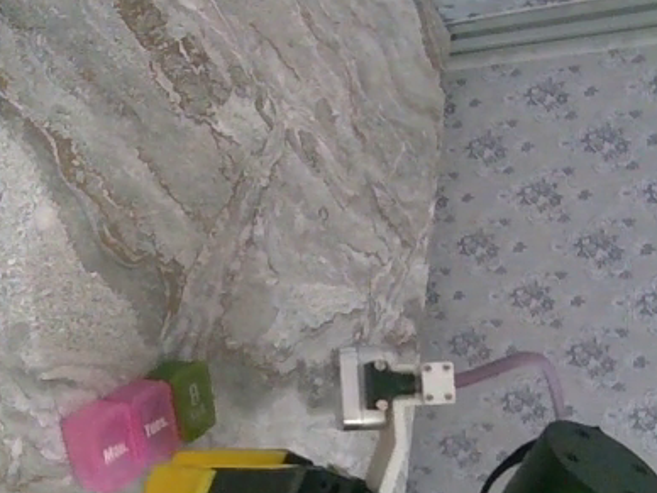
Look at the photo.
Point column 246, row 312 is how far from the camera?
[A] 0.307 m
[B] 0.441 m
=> B
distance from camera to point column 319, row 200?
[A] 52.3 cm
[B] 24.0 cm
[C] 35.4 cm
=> A
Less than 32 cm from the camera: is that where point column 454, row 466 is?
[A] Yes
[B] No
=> B
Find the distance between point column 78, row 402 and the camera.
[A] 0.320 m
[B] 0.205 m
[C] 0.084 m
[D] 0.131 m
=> A
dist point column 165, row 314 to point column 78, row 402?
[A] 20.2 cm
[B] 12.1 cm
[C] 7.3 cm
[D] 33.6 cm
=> C
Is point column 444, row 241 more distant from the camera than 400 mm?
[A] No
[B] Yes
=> B
